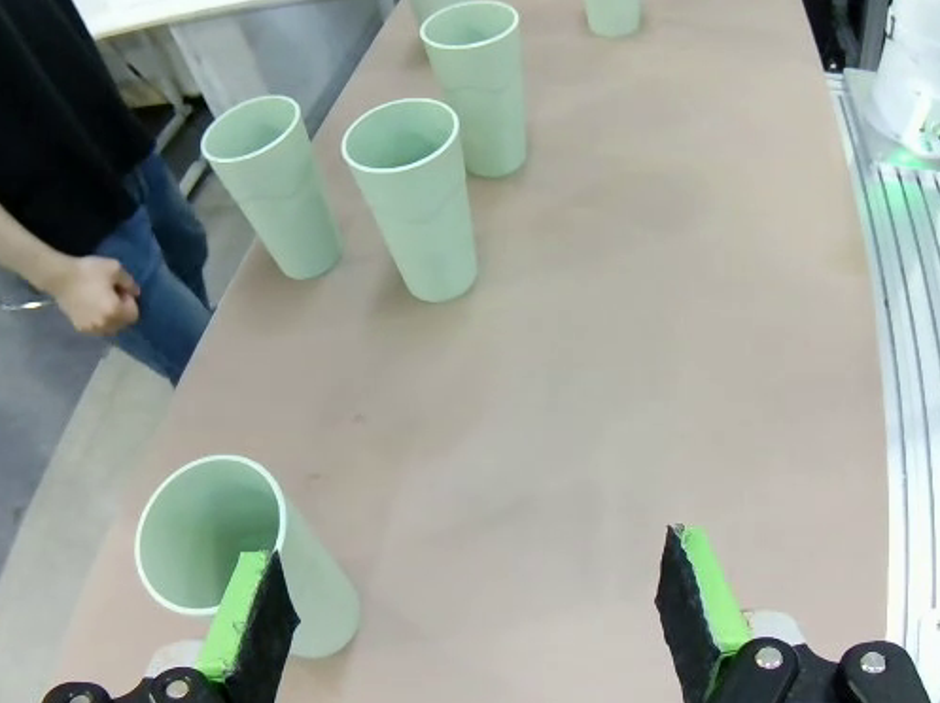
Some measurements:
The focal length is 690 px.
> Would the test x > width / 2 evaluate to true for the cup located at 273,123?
no
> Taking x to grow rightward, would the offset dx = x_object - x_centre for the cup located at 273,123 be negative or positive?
negative
